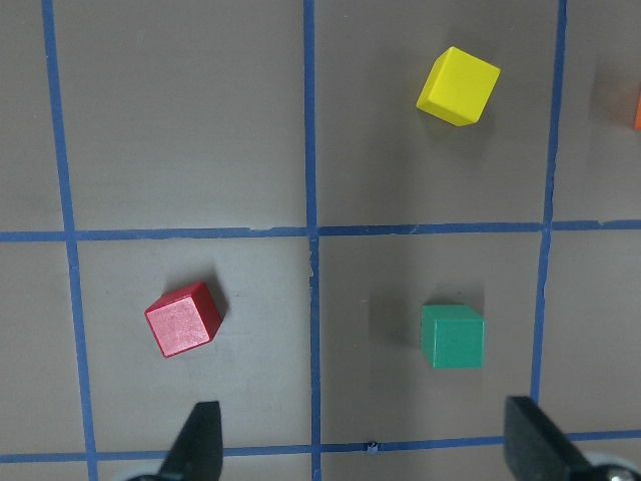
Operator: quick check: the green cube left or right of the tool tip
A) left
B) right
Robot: B) right
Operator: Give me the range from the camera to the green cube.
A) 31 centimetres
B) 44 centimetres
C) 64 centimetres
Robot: B) 44 centimetres
